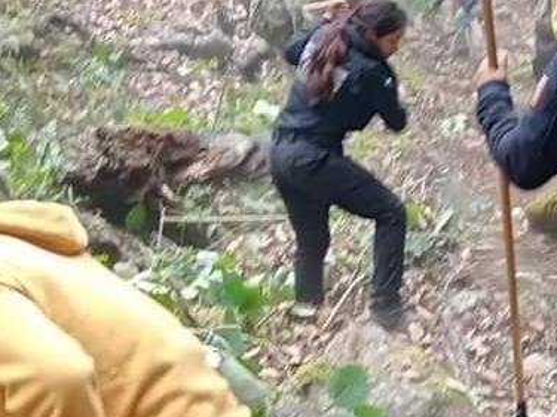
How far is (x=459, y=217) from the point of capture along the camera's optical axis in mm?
9337

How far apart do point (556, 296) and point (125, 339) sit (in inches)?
220

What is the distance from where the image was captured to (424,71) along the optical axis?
1556 cm

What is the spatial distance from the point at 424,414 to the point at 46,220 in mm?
3544

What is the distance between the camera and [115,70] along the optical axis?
12473 mm

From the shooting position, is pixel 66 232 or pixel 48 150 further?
pixel 48 150

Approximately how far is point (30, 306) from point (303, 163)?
14.8ft

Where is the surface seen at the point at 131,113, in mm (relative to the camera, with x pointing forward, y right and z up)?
(10907, -1130, 736)

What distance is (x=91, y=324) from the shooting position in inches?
107

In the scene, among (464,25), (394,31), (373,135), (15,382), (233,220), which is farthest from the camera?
(464,25)

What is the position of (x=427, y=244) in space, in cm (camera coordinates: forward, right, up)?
(871, 93, -22)

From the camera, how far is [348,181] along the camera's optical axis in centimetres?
711

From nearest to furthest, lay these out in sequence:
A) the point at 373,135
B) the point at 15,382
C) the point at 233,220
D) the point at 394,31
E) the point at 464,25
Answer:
1. the point at 15,382
2. the point at 394,31
3. the point at 233,220
4. the point at 373,135
5. the point at 464,25

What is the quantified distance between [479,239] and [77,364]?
6656 millimetres

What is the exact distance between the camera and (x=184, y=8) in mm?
16255

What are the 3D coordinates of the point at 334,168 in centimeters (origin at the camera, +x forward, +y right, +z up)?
(708, 29, 20)

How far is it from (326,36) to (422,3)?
38.5 ft

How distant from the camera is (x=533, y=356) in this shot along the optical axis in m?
7.33

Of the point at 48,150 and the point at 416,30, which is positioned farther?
the point at 416,30

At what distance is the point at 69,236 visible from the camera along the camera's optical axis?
288cm

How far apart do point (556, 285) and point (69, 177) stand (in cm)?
297

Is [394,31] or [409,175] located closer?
[394,31]

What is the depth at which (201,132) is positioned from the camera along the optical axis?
935 centimetres
